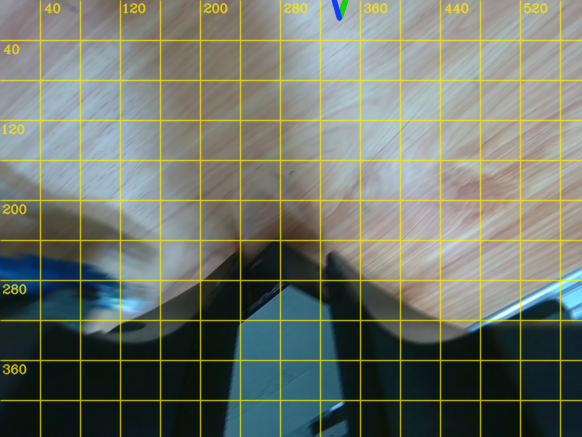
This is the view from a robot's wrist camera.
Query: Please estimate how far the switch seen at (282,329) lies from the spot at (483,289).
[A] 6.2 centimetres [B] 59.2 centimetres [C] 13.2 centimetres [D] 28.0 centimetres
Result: C
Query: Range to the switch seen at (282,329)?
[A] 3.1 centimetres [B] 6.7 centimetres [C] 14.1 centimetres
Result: C
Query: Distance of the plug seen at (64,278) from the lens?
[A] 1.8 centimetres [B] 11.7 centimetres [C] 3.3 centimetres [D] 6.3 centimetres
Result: B
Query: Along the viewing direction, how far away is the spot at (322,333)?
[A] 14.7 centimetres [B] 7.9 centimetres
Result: A
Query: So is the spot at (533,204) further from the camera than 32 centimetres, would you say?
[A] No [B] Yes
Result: A
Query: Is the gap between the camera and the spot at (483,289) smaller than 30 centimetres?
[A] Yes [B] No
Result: A
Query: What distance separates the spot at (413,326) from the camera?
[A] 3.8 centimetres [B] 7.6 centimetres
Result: B
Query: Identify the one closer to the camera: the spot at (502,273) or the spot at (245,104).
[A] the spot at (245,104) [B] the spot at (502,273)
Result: A
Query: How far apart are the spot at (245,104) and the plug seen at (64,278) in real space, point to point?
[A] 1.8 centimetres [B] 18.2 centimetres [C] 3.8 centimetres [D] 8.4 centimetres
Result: D
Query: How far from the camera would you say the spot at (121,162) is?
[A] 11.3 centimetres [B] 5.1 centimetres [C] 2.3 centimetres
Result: A
